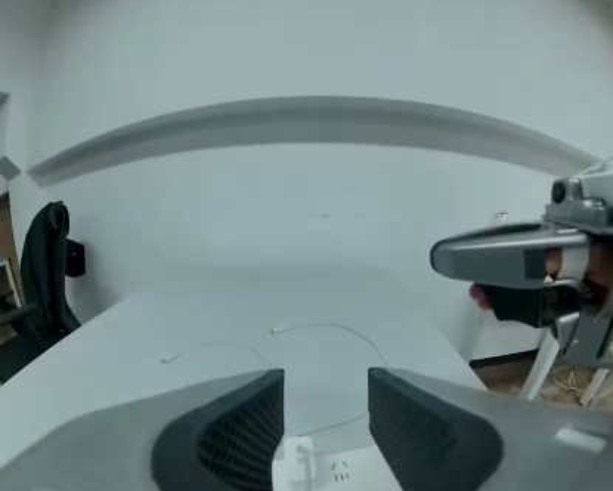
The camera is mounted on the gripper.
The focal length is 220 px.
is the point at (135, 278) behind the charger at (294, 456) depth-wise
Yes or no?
Yes.
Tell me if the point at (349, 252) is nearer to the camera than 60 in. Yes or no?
Yes.
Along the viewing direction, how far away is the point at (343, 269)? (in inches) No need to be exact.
About 40 in.
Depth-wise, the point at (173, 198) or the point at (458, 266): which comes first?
The point at (458, 266).
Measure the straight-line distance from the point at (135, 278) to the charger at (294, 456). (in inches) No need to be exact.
About 64 in.
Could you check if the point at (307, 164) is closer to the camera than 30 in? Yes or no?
No.
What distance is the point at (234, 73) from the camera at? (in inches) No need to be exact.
About 34 in.
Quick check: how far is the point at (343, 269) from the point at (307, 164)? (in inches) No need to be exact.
About 21 in.
